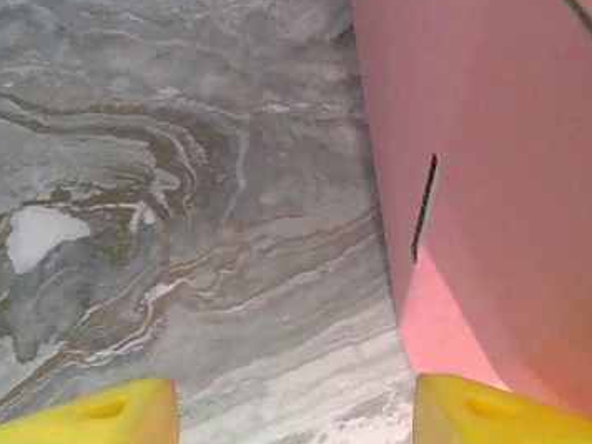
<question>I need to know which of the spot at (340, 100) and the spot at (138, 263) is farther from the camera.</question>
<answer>the spot at (340, 100)</answer>
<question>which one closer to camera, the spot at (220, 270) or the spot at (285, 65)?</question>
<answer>the spot at (220, 270)</answer>
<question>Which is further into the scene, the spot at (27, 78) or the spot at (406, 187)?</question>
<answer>the spot at (27, 78)</answer>
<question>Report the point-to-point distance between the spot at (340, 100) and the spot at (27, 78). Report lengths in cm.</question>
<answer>roughly 9.8 cm</answer>
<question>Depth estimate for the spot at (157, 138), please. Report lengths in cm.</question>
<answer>roughly 19.2 cm</answer>
